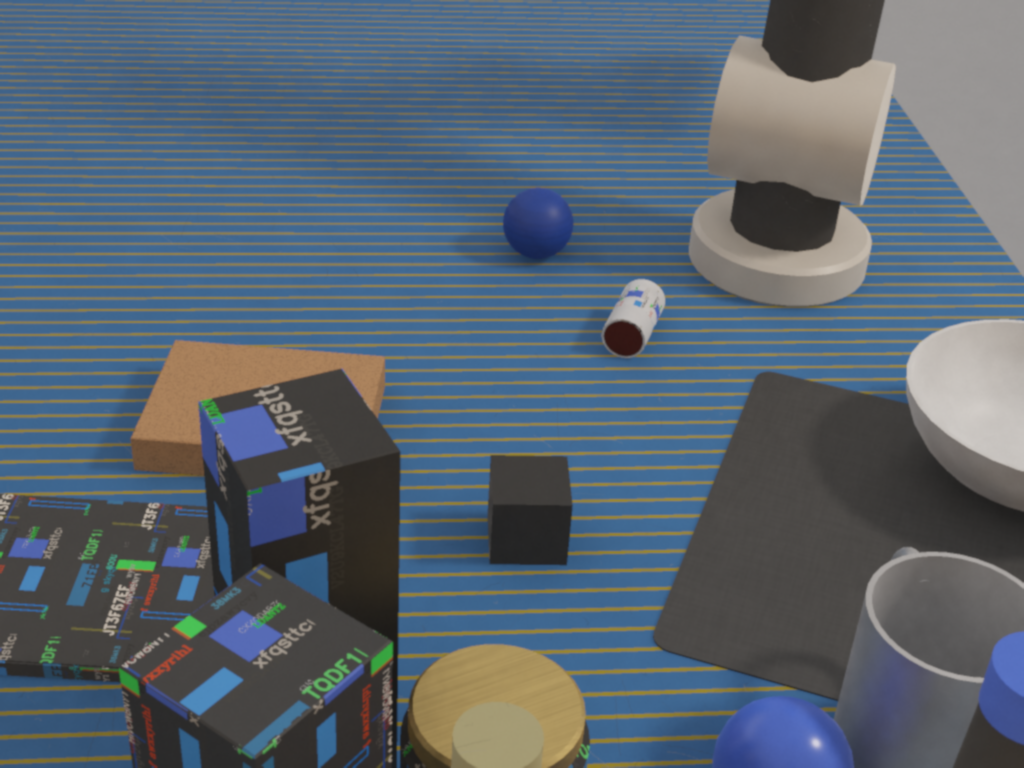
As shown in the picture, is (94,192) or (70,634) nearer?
(70,634)

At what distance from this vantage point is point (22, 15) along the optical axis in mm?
1564

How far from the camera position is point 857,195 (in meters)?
1.11

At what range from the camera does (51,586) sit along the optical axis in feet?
2.78

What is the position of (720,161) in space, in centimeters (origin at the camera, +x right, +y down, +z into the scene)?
(15.9, -16.9, 113.2)

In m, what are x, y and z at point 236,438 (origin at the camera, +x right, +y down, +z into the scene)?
(-0.120, 0.024, 0.648)

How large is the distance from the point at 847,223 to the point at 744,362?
18.9 centimetres

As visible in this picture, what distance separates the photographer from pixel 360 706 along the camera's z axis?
0.57 meters

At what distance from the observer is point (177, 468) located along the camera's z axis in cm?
95.1

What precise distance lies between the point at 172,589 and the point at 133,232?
44.1cm

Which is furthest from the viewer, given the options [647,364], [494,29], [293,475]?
[494,29]

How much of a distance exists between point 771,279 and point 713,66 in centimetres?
47.5

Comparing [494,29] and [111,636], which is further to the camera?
[494,29]

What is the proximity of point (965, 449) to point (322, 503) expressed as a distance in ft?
1.49

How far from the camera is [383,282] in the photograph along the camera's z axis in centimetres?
116.0

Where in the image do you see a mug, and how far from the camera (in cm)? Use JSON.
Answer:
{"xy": [936, 630], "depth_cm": 79.0}

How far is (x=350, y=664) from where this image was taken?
0.56 m

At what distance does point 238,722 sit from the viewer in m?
0.53

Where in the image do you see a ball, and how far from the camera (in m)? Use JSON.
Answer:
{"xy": [538, 223], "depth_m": 1.165}
